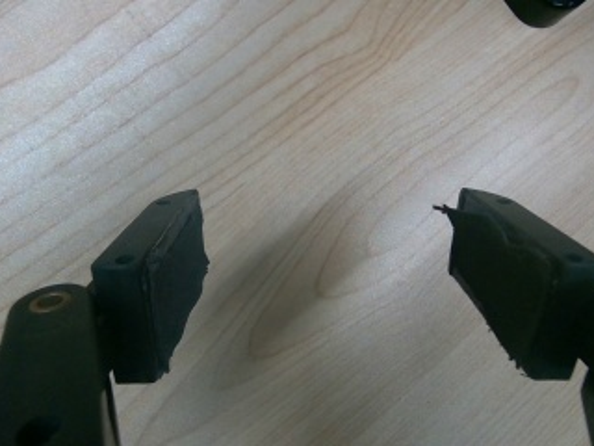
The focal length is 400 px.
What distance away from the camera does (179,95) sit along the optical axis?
0.129m

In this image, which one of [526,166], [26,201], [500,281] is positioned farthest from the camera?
[526,166]

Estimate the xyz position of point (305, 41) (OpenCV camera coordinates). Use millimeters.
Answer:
(3, -61, 135)

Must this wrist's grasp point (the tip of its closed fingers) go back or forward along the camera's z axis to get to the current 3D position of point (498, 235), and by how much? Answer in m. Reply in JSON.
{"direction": "back", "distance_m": 0.026}

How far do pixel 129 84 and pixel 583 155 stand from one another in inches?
6.43

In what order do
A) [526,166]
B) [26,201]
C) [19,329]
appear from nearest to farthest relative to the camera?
[19,329] → [26,201] → [526,166]

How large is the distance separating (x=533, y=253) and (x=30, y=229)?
135 millimetres

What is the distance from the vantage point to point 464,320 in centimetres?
14.1

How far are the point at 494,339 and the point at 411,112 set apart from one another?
0.086 m

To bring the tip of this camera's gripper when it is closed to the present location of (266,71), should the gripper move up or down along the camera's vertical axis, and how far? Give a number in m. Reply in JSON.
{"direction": "up", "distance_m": 0.052}

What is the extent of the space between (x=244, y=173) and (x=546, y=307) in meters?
0.092

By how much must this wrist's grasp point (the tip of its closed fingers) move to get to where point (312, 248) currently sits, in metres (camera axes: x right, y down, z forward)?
(-0.006, 0.006, 0.023)

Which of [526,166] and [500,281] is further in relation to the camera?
[526,166]

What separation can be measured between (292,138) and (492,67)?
78 mm

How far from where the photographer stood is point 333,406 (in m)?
0.134

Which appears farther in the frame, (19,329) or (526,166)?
(526,166)

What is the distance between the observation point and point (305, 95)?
135 mm

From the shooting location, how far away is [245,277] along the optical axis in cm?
13.1

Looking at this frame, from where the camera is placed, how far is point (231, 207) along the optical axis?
0.430ft

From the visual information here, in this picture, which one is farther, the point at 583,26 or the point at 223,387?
the point at 583,26

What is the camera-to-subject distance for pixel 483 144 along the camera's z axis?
14.4cm

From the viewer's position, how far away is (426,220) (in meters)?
0.140

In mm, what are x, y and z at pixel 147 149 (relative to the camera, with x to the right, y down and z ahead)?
(-47, -23, 128)

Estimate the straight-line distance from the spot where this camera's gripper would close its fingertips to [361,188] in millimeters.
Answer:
31

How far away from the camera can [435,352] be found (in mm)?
140

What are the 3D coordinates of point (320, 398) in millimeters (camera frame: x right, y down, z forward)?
(8, 58, 134)

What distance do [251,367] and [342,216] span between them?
5.8 cm
